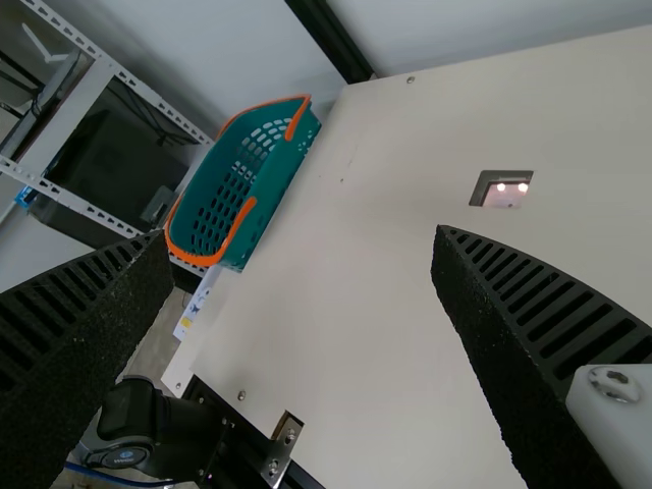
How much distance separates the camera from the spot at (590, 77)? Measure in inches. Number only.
17.9
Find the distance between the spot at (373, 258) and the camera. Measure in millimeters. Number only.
529
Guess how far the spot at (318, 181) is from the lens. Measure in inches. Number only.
27.1
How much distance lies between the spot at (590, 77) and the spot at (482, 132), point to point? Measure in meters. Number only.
0.127
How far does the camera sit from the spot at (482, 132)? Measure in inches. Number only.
20.3
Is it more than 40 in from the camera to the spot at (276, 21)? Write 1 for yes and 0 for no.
0
